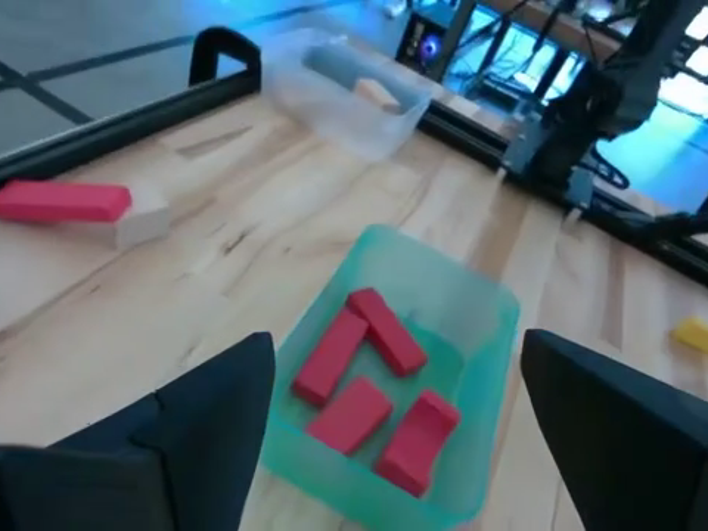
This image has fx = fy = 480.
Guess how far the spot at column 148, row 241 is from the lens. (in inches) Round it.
14 in

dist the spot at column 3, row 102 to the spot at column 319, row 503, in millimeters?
2088 mm

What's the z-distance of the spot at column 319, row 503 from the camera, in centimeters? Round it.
27 cm

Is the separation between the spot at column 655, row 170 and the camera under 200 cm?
no

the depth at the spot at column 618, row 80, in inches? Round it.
21 in

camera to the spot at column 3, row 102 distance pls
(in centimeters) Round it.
175 cm

